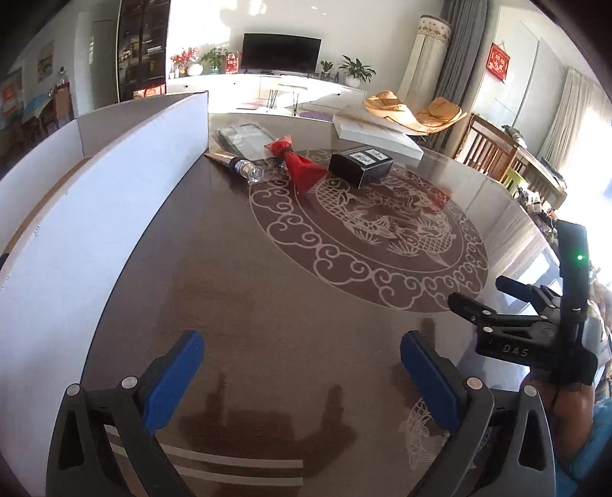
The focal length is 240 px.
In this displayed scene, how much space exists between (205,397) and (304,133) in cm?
48.0

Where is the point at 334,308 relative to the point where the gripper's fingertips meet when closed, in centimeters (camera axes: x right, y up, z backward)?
(2.8, -0.1, -5.8)

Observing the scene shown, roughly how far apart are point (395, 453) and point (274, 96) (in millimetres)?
2972

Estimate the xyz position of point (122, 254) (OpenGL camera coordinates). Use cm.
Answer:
(-16.4, 1.0, -17.3)

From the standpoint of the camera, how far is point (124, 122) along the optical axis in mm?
266

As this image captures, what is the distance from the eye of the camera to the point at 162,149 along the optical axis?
0.673 feet

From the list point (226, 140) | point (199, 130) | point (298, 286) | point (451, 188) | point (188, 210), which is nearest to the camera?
point (298, 286)

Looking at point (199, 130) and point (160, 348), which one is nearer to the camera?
point (160, 348)

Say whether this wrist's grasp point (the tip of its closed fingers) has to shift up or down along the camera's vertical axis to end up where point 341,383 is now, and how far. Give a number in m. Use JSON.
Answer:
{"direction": "down", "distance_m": 0.049}

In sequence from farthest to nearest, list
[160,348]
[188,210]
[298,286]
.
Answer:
[188,210], [298,286], [160,348]

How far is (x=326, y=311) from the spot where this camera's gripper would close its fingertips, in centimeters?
6.0

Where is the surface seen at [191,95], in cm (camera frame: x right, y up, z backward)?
(-15.5, 24.3, -24.6)

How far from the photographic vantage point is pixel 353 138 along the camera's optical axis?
1.470 ft

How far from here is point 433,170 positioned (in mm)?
450

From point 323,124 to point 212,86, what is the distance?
2605 millimetres

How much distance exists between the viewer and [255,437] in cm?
11.8

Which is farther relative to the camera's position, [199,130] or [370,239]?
[199,130]

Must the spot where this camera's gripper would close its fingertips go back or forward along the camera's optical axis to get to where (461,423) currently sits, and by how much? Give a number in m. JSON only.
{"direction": "back", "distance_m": 0.085}

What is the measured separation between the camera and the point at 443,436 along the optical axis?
12.4cm

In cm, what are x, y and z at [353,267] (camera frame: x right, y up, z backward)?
(5.1, -0.2, -22.0)

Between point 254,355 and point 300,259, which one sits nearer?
point 254,355

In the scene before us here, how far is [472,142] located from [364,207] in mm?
2550

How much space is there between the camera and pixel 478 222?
1.132ft

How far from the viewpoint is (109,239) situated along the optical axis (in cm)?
14.9

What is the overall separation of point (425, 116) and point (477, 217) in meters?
2.171

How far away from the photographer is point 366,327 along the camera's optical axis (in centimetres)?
18.2

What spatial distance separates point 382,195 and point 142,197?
1.009 ft
